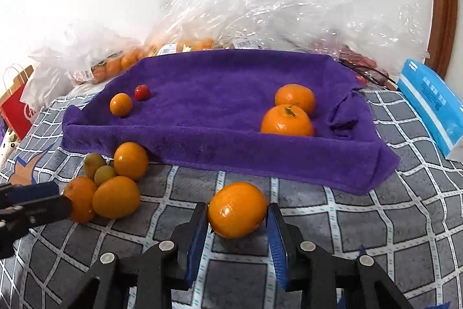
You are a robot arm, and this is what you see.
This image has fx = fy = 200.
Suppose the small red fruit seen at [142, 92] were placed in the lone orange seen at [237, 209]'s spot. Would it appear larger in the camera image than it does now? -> yes
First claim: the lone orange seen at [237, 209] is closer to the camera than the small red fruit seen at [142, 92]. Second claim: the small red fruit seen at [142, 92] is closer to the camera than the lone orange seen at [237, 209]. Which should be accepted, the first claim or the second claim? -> the first claim
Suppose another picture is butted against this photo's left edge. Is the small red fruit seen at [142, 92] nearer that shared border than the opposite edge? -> yes
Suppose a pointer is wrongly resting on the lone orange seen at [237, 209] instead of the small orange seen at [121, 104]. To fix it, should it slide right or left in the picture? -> left
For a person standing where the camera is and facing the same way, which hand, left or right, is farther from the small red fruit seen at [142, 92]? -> right
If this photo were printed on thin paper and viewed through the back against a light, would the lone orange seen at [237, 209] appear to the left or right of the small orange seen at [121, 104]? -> left
